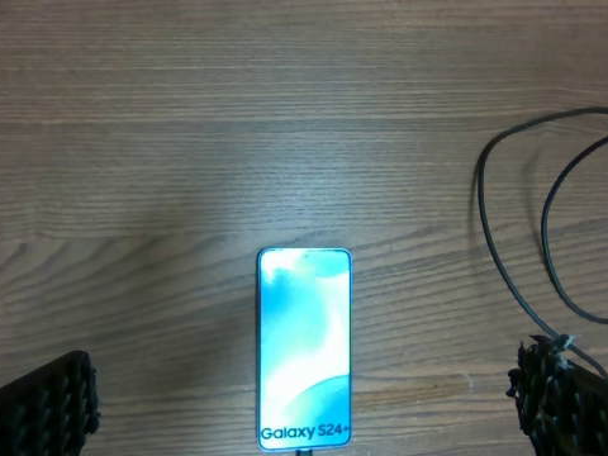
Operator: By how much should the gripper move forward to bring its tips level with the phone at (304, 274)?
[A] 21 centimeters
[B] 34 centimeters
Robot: A
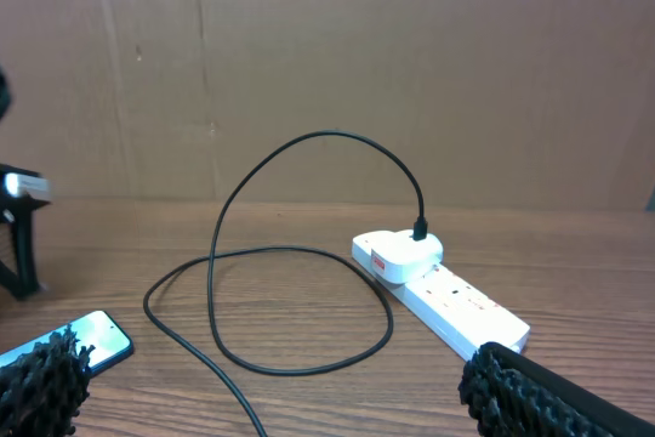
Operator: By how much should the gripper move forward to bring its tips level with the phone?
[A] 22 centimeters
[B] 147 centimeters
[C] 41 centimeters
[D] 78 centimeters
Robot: A
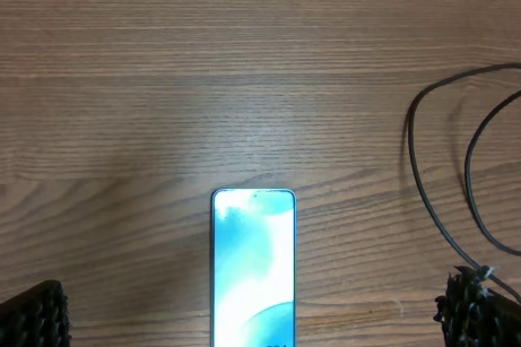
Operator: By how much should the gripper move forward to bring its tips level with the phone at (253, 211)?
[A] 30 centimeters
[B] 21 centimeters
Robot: B
